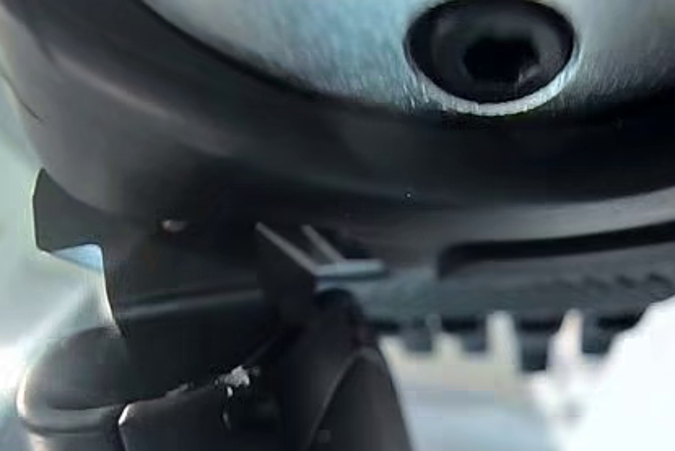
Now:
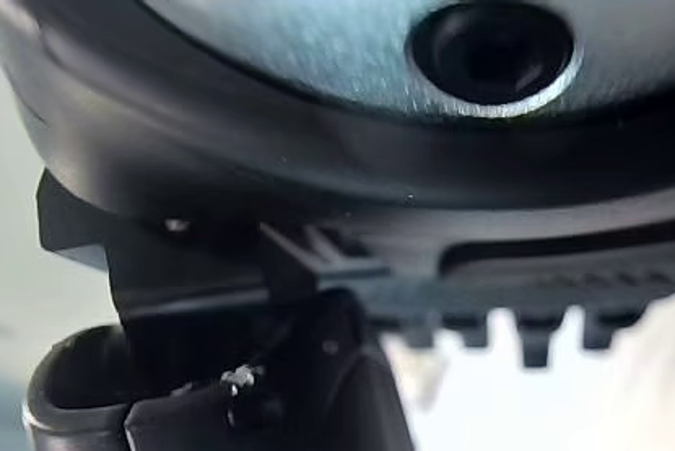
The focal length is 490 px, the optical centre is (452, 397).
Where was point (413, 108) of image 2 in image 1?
moved
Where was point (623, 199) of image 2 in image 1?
on the gripper
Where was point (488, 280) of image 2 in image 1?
on the gripper
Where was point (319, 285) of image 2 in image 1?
on the gripper
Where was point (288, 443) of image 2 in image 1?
on the gripper
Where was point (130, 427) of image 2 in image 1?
on the gripper
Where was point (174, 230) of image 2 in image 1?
on the gripper
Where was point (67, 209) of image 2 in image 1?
on the gripper
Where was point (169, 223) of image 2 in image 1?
on the gripper
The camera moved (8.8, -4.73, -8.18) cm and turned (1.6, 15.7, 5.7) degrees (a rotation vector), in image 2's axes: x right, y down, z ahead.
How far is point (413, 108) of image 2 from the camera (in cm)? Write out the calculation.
Match in image 1: it moved, so can't triangulate
Estimated depth ~ 4.5 cm
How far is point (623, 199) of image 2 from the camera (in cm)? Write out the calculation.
Match in image 1: it moves with the camera, so can't triangulate
Estimated depth ~ 4.9 cm
